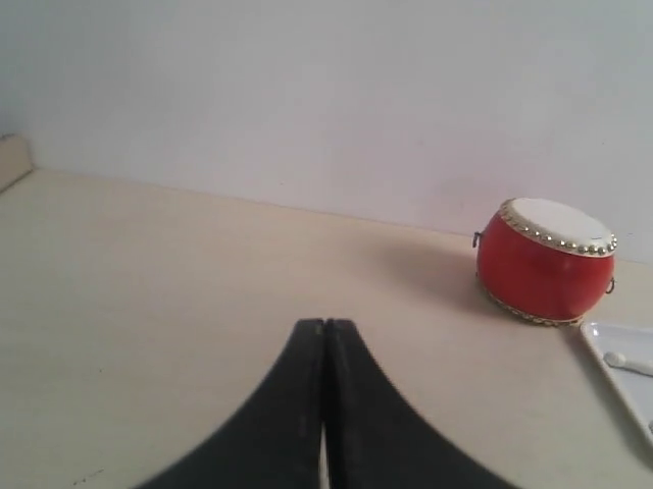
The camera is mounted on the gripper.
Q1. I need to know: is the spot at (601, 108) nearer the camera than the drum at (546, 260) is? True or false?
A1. False

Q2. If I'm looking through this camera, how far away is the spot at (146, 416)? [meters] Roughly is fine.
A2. Roughly 0.36 meters from the viewpoint.

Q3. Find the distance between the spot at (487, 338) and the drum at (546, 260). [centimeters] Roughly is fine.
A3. Looks like 10 centimeters.

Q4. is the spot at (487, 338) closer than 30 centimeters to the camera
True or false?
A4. False

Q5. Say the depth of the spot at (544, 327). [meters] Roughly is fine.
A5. About 0.54 meters from the camera.

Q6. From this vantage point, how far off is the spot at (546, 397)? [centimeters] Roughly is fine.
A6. I'd say 44 centimeters.

